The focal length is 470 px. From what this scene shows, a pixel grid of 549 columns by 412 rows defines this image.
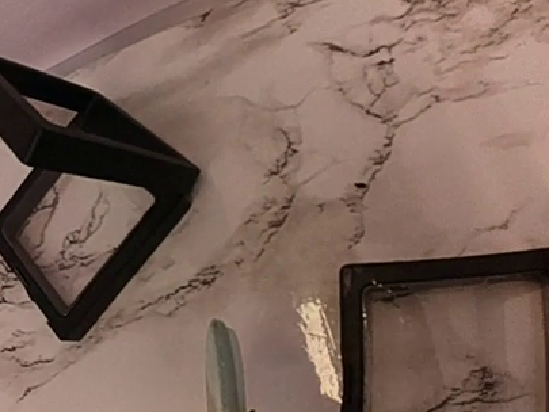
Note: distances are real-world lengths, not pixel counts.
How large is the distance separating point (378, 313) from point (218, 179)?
73mm

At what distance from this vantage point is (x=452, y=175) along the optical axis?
147 mm

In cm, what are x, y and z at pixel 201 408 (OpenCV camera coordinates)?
(-2.3, 6.6, 14.1)

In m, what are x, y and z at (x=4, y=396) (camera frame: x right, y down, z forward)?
(-0.109, 0.079, 0.159)

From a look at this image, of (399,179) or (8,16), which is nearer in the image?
(399,179)

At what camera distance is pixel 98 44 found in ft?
0.715

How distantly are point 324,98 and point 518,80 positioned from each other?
0.073m

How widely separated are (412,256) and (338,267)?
0.024m

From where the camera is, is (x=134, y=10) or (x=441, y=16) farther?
(x=134, y=10)

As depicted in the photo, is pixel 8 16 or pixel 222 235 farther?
pixel 8 16

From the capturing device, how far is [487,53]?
15.8 centimetres

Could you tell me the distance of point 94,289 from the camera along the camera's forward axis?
155mm

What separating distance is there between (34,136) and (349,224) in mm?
98

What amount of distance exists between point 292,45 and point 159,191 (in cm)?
8.1

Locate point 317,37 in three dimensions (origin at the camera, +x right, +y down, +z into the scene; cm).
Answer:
(1.8, -6.7, 17.9)

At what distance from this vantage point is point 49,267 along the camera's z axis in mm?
173

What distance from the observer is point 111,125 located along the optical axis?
173 millimetres

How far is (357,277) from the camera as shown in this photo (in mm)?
134

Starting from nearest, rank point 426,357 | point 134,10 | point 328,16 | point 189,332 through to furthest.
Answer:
point 426,357
point 189,332
point 328,16
point 134,10

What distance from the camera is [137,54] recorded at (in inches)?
7.94

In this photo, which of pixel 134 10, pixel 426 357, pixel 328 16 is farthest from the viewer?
pixel 134 10

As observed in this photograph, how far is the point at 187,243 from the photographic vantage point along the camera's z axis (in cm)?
16.2

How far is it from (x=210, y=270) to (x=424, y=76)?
103 millimetres
